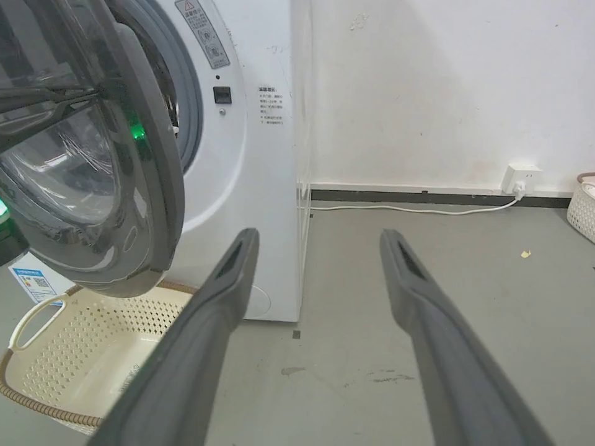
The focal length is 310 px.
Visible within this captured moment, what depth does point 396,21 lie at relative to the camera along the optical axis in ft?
2.499

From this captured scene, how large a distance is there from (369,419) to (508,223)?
0.779 meters

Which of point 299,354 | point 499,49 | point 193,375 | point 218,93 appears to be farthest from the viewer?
point 499,49

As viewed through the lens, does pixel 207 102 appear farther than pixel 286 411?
No

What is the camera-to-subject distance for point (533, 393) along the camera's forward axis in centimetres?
52.5

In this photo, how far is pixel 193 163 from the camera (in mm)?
471

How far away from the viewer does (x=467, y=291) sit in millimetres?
730

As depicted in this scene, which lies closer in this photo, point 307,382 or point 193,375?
point 193,375

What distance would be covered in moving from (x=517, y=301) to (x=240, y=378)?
0.657 metres

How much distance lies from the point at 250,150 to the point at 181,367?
389 mm

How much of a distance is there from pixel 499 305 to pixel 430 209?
0.407 meters

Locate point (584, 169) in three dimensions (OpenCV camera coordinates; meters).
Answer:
(0.936, -0.175, 0.919)

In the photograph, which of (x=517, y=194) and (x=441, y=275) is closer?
(x=441, y=275)

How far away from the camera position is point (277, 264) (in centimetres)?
54.9

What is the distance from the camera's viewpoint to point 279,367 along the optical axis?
599 millimetres

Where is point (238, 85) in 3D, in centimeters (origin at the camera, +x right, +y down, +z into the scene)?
(-7.6, -17.8, 39.5)

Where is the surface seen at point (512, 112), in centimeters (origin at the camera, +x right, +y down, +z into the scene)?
(63.5, -32.7, 85.1)

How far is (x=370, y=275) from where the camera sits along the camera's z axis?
2.592ft

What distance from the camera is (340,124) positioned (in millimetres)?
929

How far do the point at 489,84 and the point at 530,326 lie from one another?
2.127ft

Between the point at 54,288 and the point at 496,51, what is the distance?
1215 mm

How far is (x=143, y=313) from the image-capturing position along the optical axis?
2.058ft

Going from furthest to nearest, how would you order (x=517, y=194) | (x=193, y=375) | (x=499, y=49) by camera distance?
1. (x=517, y=194)
2. (x=499, y=49)
3. (x=193, y=375)
